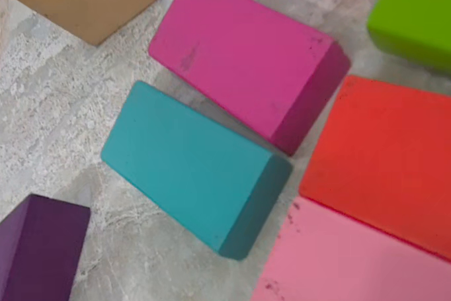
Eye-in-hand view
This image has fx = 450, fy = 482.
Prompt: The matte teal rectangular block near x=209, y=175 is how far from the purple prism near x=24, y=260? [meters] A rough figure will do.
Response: 0.07 m

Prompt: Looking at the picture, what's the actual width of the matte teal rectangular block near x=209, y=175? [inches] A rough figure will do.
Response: 1 in

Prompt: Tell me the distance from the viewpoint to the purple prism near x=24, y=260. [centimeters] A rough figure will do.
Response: 15 cm

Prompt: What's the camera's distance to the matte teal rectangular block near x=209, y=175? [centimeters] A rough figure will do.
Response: 13 cm

